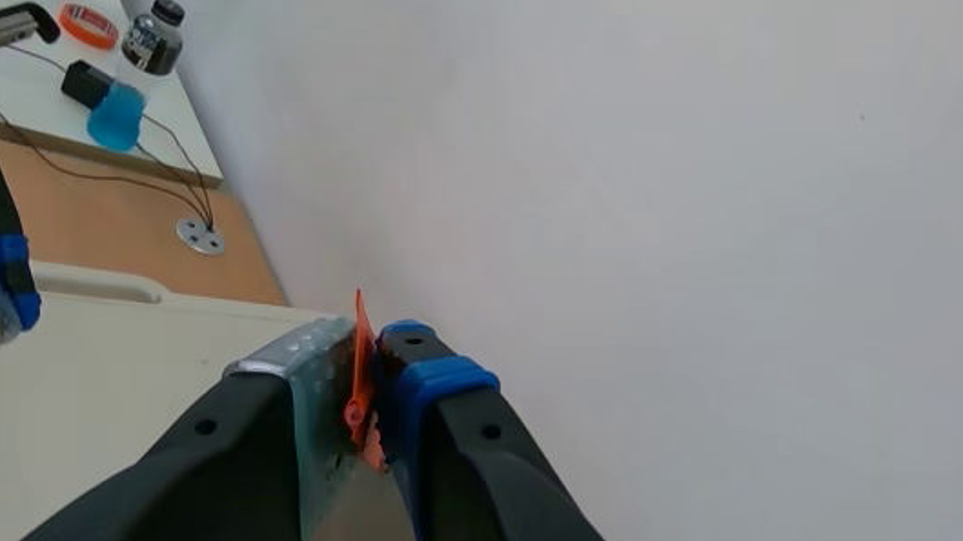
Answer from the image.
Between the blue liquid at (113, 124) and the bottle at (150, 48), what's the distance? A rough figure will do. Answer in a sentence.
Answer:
distance from the blue liquid at (113, 124) to the bottle at (150, 48) is roughly 5 in
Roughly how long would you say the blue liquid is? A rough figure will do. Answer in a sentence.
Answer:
In real life, the blue liquid is about 4 in long.
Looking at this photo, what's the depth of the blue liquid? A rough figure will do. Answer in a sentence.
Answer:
The depth of the blue liquid is 39 in.
